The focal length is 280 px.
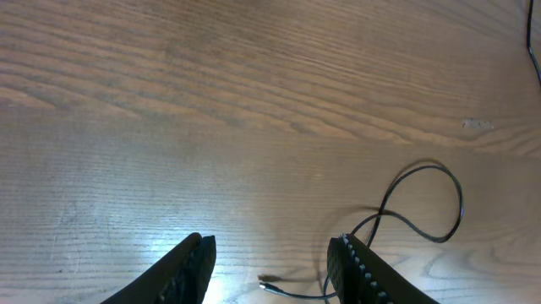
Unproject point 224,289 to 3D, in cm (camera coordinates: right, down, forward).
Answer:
(-5.9, 16.8, 33.5)

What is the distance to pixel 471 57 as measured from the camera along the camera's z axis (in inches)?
17.17

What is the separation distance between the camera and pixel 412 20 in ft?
1.266

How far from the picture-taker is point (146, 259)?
0.299 metres

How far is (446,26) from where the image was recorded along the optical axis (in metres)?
0.410

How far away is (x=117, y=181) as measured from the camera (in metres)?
0.280

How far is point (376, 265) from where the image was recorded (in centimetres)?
6.9

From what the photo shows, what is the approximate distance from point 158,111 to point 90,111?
0.201 feet

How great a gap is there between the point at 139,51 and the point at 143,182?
5.25 inches

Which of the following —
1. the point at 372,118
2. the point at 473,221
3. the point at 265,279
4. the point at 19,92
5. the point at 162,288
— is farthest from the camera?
the point at 473,221

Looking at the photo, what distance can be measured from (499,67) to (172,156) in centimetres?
54.1

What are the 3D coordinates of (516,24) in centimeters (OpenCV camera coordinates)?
(41.4, -21.7, 46.3)

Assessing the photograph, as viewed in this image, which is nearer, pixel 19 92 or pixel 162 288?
pixel 162 288

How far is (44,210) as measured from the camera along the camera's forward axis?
0.854ft

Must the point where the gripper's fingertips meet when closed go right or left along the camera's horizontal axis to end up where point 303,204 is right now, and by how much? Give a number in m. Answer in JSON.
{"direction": "right", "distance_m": 0.042}

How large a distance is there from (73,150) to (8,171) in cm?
5.4

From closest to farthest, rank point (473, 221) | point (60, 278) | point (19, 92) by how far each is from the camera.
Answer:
point (19, 92) → point (60, 278) → point (473, 221)

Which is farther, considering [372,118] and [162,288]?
[372,118]

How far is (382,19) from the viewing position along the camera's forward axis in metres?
0.368

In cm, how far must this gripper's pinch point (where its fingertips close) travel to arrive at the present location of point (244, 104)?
24.0

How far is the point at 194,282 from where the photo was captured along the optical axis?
0.063 metres

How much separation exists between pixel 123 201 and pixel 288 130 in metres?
0.199

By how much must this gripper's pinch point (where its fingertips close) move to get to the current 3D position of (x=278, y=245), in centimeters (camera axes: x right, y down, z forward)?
(0.9, 8.6, 25.9)

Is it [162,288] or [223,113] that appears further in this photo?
[223,113]

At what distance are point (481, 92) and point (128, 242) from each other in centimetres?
56.3

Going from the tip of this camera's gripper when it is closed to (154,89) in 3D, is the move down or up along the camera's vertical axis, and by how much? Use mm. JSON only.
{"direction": "up", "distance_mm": 99}

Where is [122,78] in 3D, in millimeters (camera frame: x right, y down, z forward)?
(-148, -73, 270)
